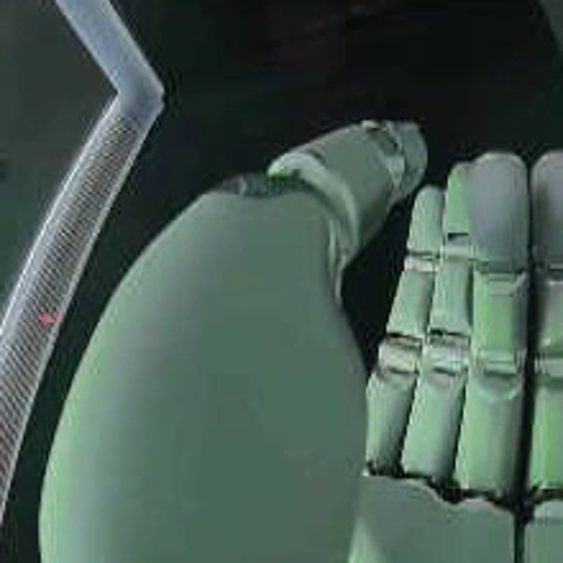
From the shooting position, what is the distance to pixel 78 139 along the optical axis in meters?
1.326

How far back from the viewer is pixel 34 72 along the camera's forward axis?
3.825 ft

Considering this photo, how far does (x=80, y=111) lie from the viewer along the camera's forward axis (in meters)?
1.323

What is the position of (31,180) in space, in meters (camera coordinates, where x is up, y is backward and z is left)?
(0.320, -1.211, 1.038)

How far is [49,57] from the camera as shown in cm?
120.1

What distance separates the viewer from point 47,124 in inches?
48.55

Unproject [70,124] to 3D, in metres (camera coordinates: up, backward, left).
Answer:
(0.530, -1.298, 0.927)

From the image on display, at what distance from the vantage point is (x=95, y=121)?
4.497ft

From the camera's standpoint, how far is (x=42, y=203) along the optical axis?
4.091 feet

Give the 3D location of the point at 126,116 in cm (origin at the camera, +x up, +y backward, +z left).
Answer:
(59.8, -145.3, 72.7)

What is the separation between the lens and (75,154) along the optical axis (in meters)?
1.326

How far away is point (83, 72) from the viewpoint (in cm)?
131.1
